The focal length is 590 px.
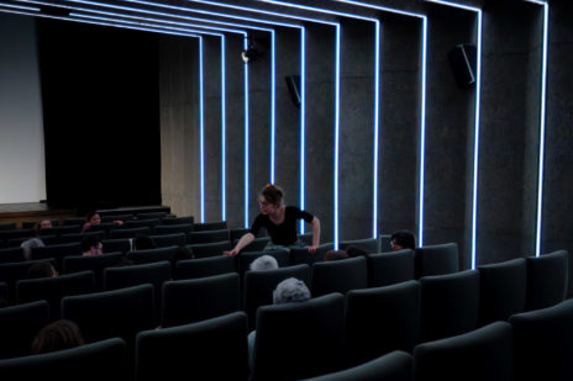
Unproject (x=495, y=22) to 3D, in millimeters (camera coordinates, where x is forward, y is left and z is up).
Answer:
(7073, -2457, 1972)

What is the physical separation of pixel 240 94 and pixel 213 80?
0.72 m

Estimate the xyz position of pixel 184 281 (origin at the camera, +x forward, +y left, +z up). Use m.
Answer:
(3.59, 0.63, -0.57)

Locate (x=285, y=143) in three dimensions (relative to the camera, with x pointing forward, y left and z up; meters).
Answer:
(10.40, 0.01, 0.83)

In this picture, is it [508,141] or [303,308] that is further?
[508,141]

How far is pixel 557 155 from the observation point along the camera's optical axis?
6.31m

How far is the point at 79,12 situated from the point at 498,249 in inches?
276

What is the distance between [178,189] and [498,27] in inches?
333

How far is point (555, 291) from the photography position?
14.2ft

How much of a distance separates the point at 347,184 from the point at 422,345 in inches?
276

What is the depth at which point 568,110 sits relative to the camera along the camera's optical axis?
6262 mm

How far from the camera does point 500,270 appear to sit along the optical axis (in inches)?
151

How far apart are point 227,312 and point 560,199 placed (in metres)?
4.20

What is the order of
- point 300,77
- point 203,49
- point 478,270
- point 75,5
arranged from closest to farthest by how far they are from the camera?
point 478,270
point 75,5
point 300,77
point 203,49

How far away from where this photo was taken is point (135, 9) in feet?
28.2

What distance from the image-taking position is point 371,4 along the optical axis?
7432 mm

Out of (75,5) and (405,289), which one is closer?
(405,289)

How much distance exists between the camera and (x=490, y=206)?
7.12 meters

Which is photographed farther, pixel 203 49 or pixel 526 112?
pixel 203 49

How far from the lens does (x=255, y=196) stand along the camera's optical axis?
11.2 m

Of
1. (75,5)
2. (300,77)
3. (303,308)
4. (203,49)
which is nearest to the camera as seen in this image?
(303,308)

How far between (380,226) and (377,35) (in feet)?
9.12

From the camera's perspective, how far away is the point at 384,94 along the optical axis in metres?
8.53
